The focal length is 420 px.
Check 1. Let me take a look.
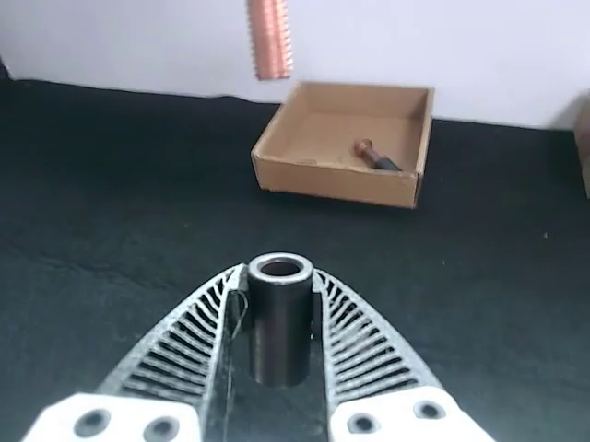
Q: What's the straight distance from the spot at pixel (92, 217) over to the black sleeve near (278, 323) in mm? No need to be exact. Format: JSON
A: {"value_mm": 402}
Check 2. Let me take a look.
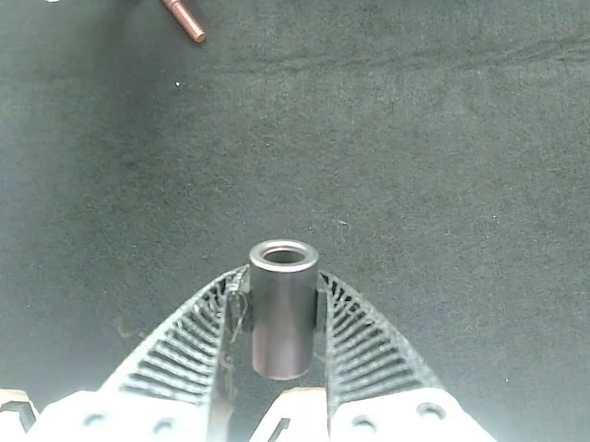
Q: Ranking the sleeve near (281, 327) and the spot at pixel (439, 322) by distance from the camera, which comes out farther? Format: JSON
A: {"value": "spot at pixel (439, 322)"}
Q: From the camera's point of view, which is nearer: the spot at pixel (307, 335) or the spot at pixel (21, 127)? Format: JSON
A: {"value": "spot at pixel (307, 335)"}
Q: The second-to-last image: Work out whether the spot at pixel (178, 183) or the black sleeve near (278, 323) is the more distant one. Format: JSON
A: {"value": "spot at pixel (178, 183)"}
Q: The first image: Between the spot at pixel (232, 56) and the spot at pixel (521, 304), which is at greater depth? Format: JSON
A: {"value": "spot at pixel (232, 56)"}
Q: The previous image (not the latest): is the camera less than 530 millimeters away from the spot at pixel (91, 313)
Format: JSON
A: {"value": true}
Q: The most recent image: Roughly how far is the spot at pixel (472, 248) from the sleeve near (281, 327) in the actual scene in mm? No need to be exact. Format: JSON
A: {"value_mm": 177}
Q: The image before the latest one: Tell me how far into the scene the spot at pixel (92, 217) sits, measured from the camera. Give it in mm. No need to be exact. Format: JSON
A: {"value_mm": 462}
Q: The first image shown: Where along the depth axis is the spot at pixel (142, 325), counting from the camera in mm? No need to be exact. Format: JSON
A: {"value_mm": 345}
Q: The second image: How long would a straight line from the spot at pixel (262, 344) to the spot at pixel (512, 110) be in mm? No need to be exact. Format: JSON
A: {"value_mm": 233}
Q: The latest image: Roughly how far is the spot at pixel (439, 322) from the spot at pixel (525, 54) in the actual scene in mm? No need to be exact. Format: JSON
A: {"value_mm": 183}
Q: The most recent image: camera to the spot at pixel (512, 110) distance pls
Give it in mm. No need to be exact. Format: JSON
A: {"value_mm": 270}
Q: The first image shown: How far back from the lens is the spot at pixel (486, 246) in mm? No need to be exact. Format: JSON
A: {"value_mm": 358}
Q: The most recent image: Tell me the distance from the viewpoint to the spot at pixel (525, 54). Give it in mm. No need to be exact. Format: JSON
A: {"value_mm": 275}
